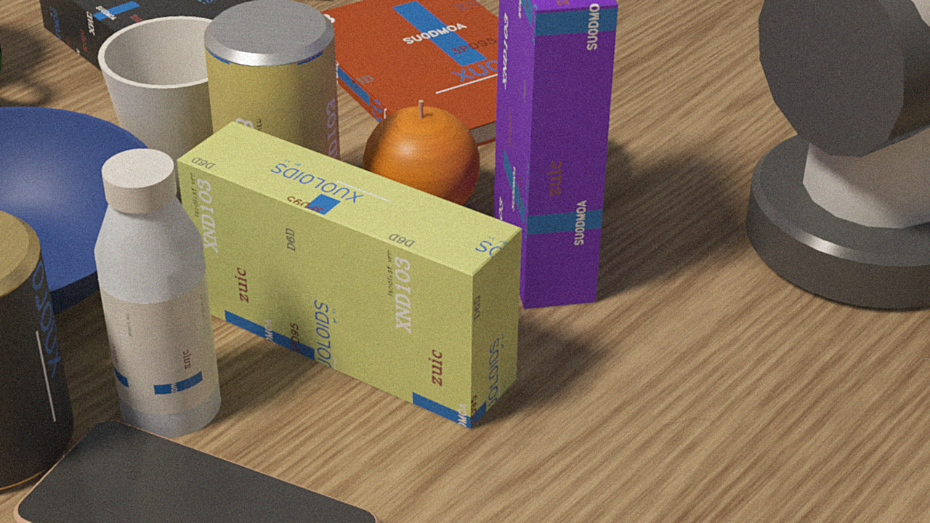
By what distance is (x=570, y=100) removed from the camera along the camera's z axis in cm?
72.9

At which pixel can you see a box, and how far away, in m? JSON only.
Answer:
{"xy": [554, 140], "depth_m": 0.741}

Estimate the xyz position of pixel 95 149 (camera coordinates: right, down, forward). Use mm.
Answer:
(-202, -61, 854)

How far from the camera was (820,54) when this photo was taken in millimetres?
755

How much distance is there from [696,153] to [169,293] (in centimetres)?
36.9

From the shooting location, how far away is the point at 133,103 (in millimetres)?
835

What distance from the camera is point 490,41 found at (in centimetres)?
99.7

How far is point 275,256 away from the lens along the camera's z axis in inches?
29.22

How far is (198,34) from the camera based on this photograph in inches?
34.89

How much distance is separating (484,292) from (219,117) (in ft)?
0.632

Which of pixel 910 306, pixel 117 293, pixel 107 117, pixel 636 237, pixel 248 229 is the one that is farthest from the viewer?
pixel 107 117

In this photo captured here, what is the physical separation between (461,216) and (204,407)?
14.9 cm

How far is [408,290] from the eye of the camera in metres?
0.702

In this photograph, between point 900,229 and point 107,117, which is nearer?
point 900,229

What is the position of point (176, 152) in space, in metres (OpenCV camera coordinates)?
(-0.159, -0.060, 0.855)

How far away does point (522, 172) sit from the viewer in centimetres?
77.0

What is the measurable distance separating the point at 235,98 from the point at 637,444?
26.3cm

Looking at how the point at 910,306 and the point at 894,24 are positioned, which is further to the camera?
the point at 910,306
